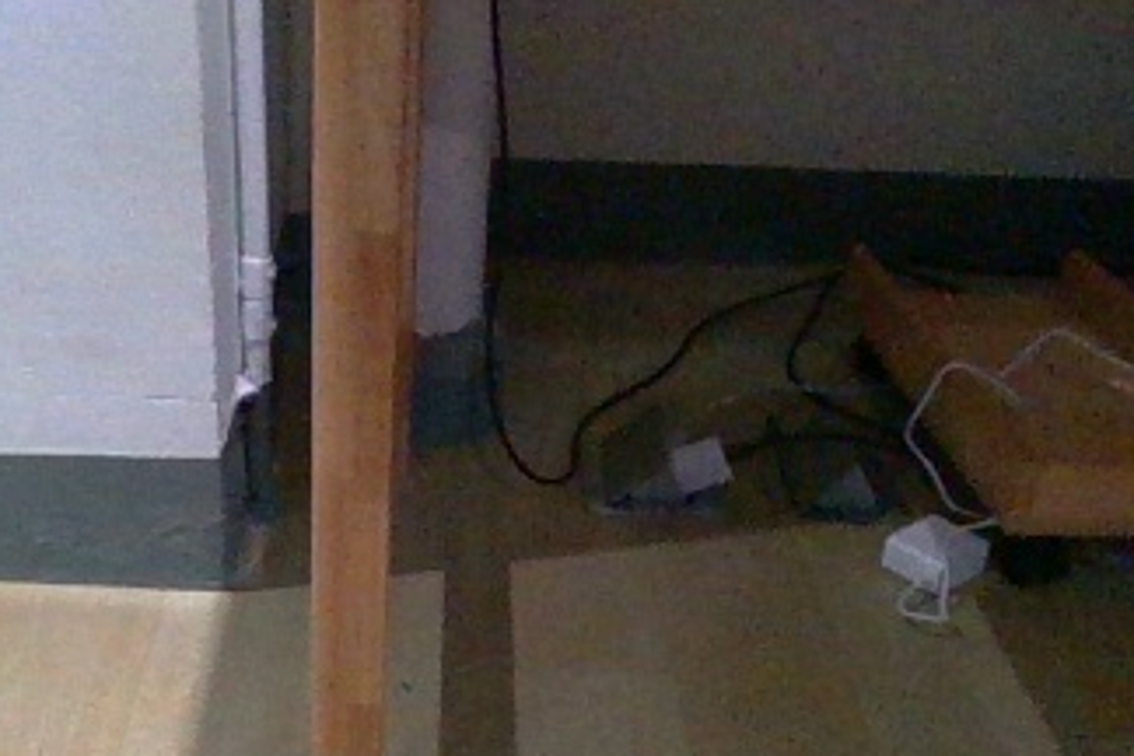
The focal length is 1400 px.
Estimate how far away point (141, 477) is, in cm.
102.6
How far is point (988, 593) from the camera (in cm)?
102.5
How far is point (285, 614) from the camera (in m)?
0.997
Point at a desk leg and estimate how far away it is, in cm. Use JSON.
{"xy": [369, 257], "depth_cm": 59.5}
